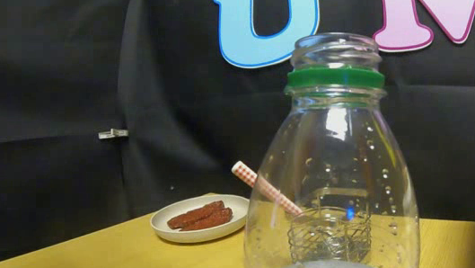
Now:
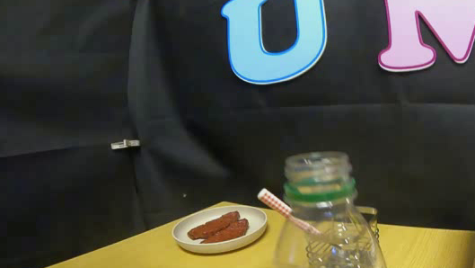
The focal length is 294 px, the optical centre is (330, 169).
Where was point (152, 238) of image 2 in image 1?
[132, 227]
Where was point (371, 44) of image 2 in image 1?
[365, 26]
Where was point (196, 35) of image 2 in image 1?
[188, 22]
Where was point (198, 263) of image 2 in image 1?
[176, 252]
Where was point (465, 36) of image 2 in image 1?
[463, 17]
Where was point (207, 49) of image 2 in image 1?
[199, 36]
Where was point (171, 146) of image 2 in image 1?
[160, 135]
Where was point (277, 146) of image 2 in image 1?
[266, 132]
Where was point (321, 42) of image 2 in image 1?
[313, 25]
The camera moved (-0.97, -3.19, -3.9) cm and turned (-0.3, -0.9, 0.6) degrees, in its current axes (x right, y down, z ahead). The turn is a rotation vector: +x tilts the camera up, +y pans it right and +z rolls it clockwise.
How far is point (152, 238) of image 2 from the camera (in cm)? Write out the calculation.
Match in image 1: (132, 227)
Lens distortion: too large to triangulate
Estimated depth ≈ 54.5 cm
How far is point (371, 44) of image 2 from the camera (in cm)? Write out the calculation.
Match in image 1: (365, 26)
Lens distortion: too large to triangulate
Estimated depth ≈ 52.4 cm
